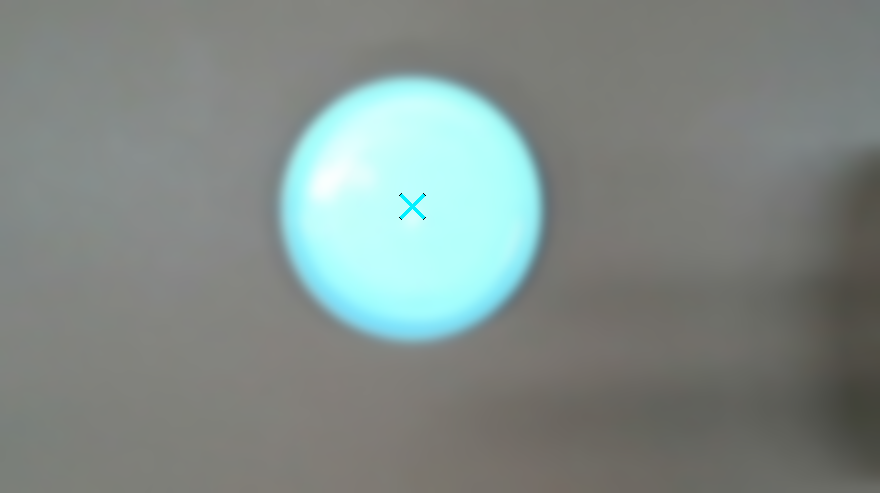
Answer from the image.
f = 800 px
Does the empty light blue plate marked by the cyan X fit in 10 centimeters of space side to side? No
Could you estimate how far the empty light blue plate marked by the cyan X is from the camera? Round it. 58 centimeters
